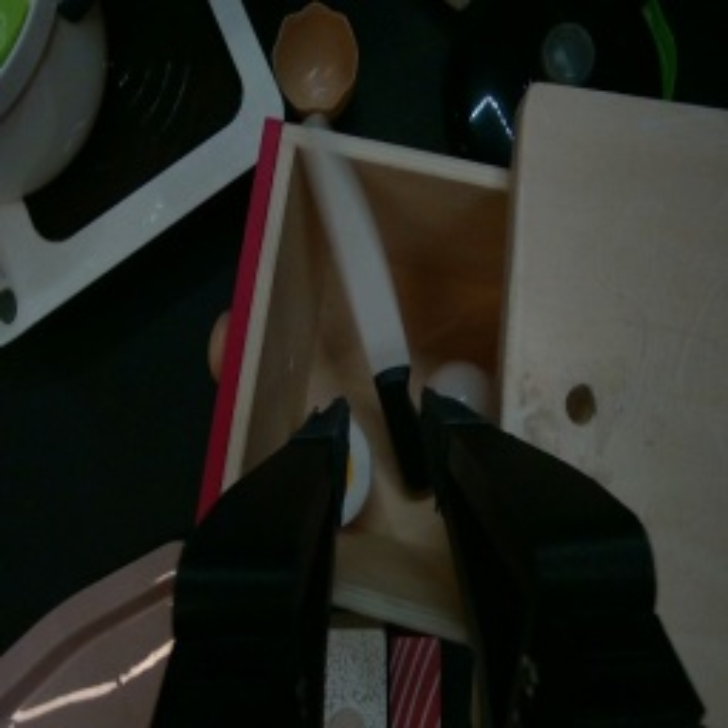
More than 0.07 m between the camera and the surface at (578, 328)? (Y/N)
Y
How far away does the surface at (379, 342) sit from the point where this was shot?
About 16.9 cm.
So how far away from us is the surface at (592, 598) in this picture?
Around 7.1 cm.
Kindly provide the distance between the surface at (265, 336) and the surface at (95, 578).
I'd say 16.2 cm.
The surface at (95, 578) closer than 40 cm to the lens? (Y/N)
Y
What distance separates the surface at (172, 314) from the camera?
The surface at (172, 314) sits about 24.5 cm away.
